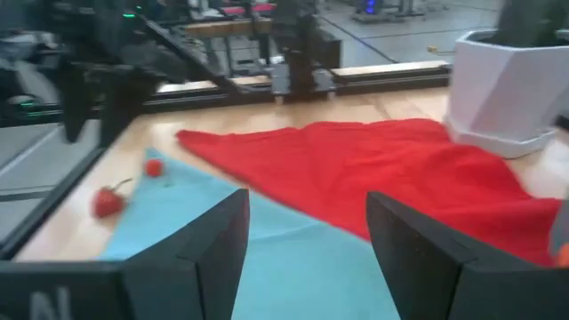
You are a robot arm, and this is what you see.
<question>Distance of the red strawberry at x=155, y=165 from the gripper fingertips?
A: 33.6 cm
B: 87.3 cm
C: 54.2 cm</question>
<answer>A</answer>
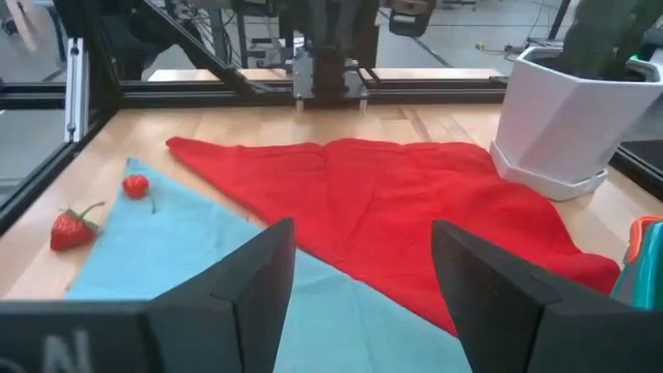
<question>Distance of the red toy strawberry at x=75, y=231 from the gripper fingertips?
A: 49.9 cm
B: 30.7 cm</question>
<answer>B</answer>
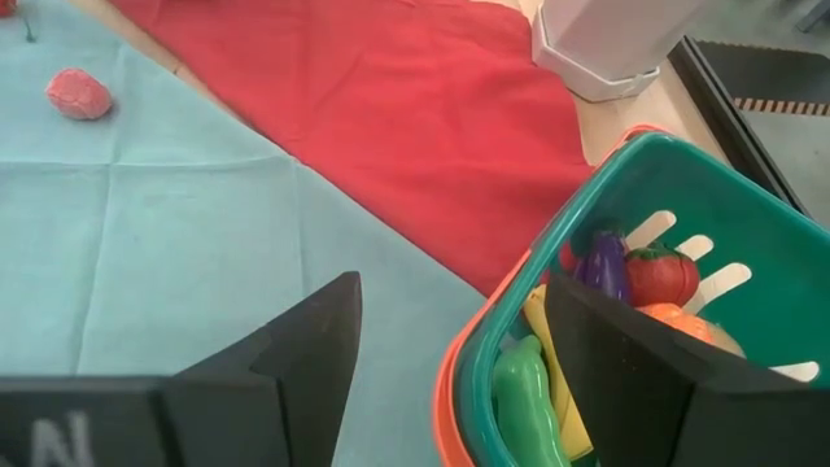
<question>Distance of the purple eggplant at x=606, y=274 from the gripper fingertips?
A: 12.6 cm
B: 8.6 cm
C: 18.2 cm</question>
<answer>C</answer>
